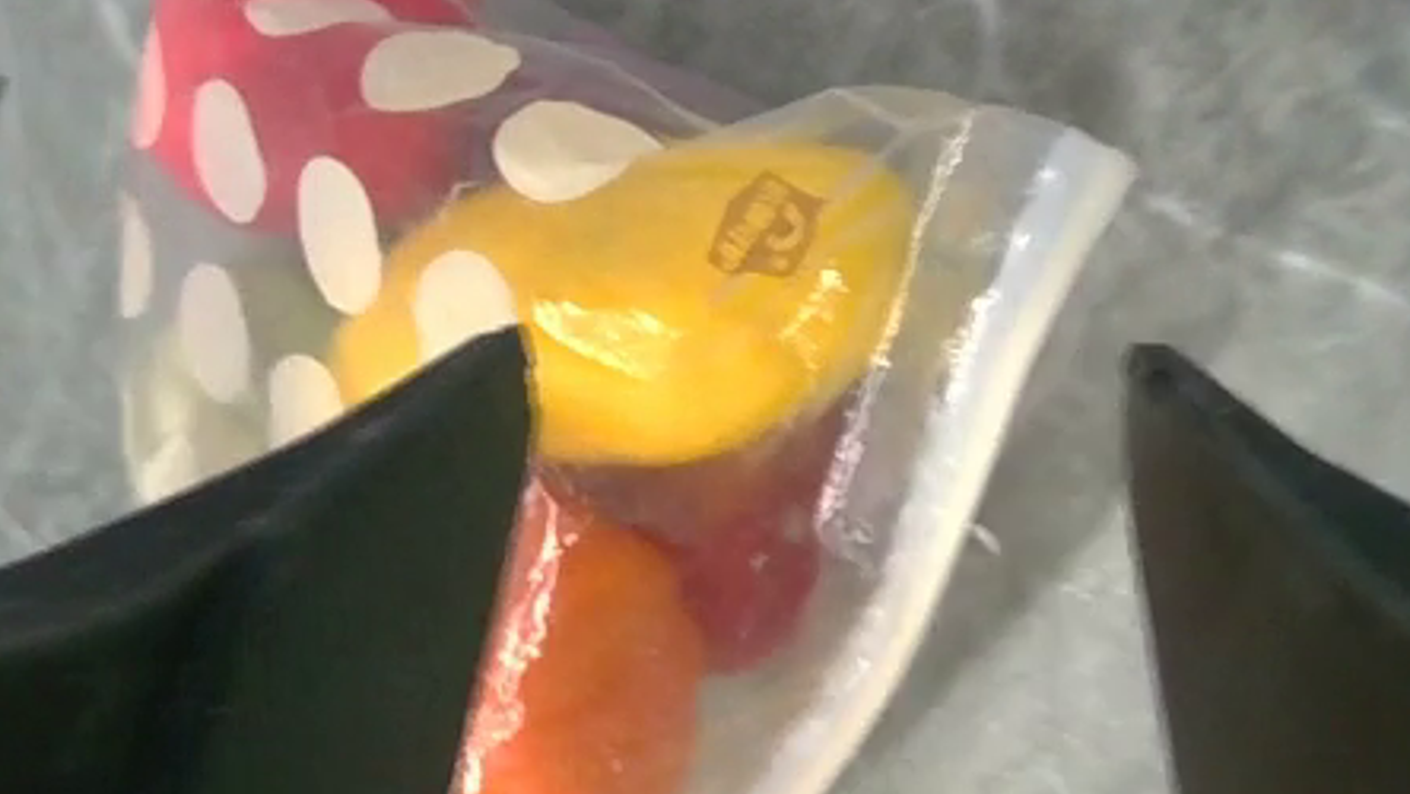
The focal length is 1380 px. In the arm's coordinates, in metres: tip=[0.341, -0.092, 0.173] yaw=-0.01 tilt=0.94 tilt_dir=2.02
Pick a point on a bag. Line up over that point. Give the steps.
Bag: pixel (430, 176)
Where the gripper would land: (1027, 307)
Error right in the picture ~ -0.107 m
Error up in the picture ~ 0.016 m
Picture right, in the arm's axes = (cos(yaw), sin(yaw)) = (cos(-0.01), sin(-0.01)) = (1.000, -0.010)
Picture up, in the arm's axes = (-sin(yaw), cos(yaw)) = (0.010, 1.000)
Move = error right * picture right + error up * picture up = -0.107 * (1.000, -0.010) + 0.016 * (0.010, 1.000) = (-0.107, 0.017) m
Target = tip + move = (0.341, -0.092) + (-0.107, 0.017) = (0.234, -0.075) m
Length of the move = sqrt((-0.107)**2 + 0.017**2) = 0.108 m
Lined up before the move (within 0.02 m)? 0.108 >= 0.02, so no
